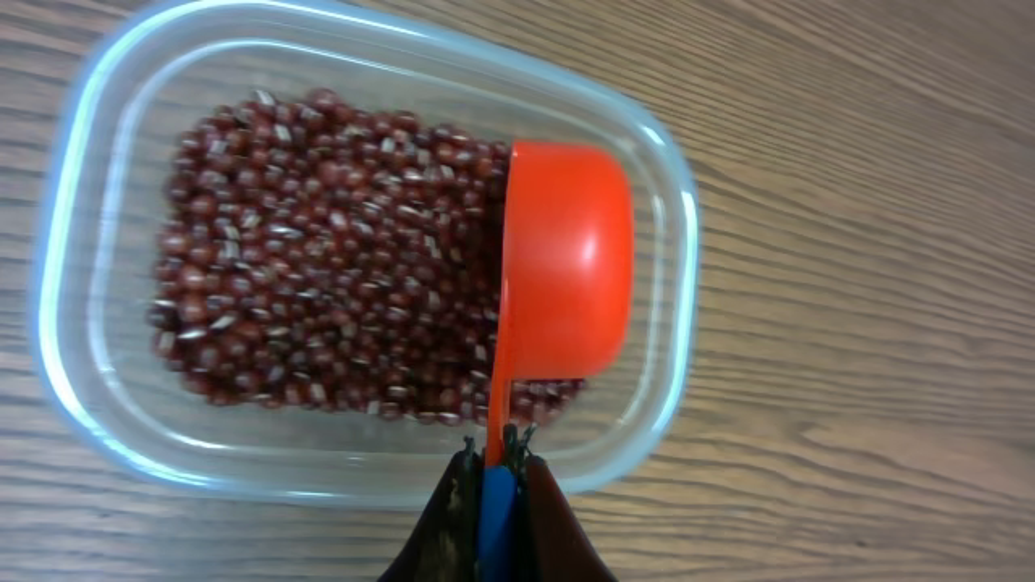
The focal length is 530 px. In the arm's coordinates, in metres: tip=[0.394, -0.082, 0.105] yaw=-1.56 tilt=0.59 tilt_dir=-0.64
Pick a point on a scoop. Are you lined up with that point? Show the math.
Scoop: pixel (566, 290)
Going straight down, the gripper lands at: (422, 405)
Offset right in the picture: about 0.015 m
Offset up in the picture: about 0.036 m
Picture right, in the arm's axes = (cos(yaw), sin(yaw)) = (cos(-1.56), sin(-1.56)) = (0.011, -1.000)
Picture up, in the arm's axes = (-sin(yaw), cos(yaw)) = (1.000, 0.011)
Move = offset right * picture right + offset up * picture up = 0.015 * (0.011, -1.000) + 0.036 * (1.000, 0.011) = (0.036, -0.015) m
New position = tip + move = (0.394, -0.082) + (0.036, -0.015) = (0.430, -0.097) m
Length of the move = sqrt(0.036^2 + (-0.015)^2) = 0.039 m
Lined up (within 0.02 m)? 0.039 >= 0.02, so no
